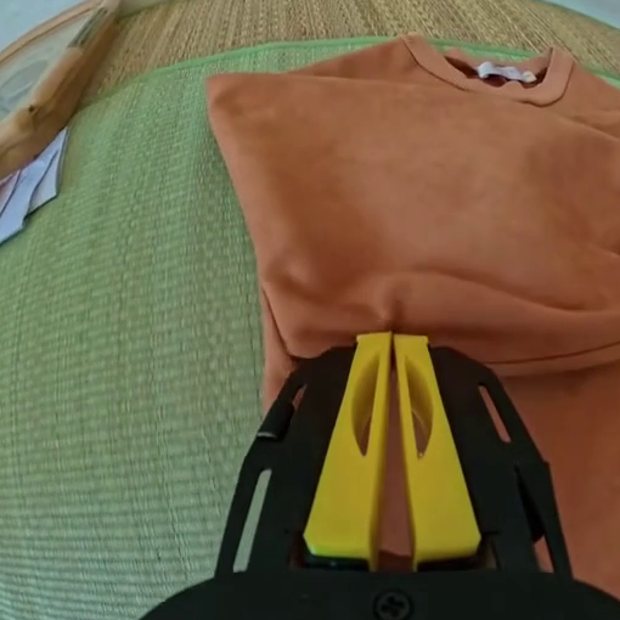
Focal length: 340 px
Input: Kindly provide the distance between the spot at pixel (569, 289) and the spot at pixel (593, 178). [meters]
Output: 0.144m
Input: Can you tell how far the spot at pixel (398, 61) is from the camera in meters?
Output: 0.330m
Input: Camera distance of the spot at pixel (112, 525) in meters?
Output: 0.210m
Input: What's the z-distance of the spot at pixel (152, 261) from the camera in meters?
Output: 0.282m
